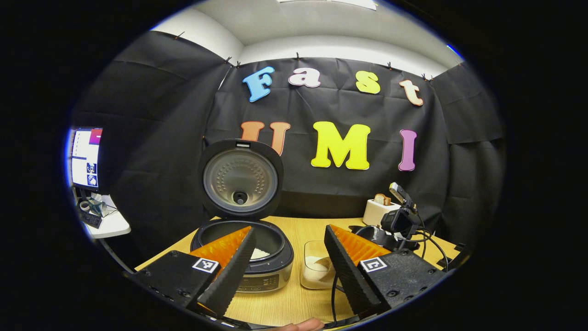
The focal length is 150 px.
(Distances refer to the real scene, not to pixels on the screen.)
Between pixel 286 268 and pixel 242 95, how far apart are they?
3.832 feet

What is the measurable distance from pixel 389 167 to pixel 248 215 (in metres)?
0.800

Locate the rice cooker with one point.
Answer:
(264,279)

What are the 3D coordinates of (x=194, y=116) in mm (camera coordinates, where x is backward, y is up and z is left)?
(-781, 399, 674)

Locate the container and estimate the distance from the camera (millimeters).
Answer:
[313, 252], 360 millimeters

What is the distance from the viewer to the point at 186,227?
73.3 centimetres

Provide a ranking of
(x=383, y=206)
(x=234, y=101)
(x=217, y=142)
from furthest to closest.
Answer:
(x=234, y=101), (x=383, y=206), (x=217, y=142)

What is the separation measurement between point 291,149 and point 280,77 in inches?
25.71

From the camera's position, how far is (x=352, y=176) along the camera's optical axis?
2.578ft

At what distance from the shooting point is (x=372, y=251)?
3.07 inches

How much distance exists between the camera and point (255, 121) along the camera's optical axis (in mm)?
913

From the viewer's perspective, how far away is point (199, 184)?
0.320 meters

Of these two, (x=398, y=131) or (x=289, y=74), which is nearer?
(x=398, y=131)

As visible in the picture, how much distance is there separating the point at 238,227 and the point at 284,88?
3.218 ft

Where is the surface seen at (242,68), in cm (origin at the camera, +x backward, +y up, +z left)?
(-95.1, 98.3, 43.8)

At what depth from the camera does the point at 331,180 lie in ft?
2.654

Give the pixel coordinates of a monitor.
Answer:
(85,158)

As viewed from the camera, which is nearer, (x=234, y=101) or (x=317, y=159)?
(x=317, y=159)

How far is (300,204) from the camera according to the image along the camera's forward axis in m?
0.836

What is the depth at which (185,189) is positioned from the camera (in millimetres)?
766
